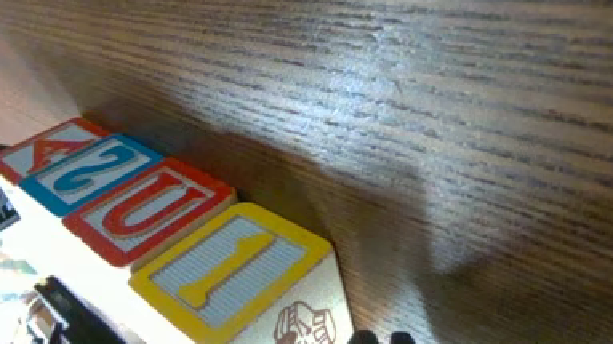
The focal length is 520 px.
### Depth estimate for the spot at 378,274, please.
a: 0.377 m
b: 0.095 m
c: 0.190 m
b: 0.095 m

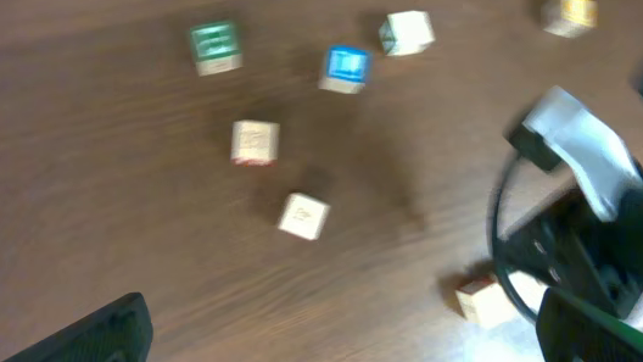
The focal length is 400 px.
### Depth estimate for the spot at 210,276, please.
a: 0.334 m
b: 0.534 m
a: 0.334 m

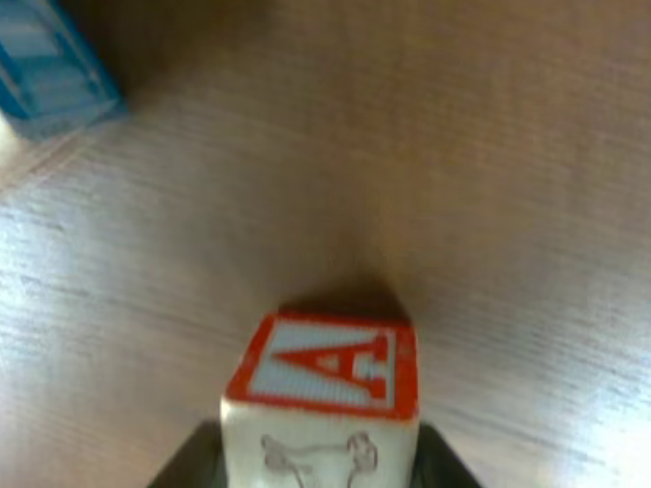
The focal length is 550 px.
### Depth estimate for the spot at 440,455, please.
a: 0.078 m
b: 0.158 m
a: 0.078 m

